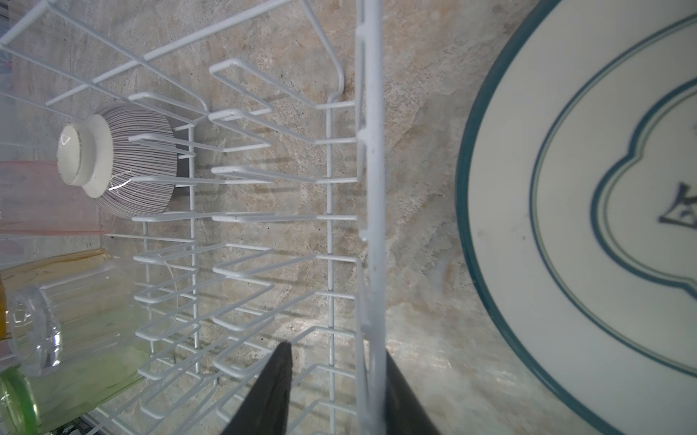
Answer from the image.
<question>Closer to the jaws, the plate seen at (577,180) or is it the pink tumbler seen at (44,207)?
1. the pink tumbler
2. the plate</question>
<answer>2</answer>
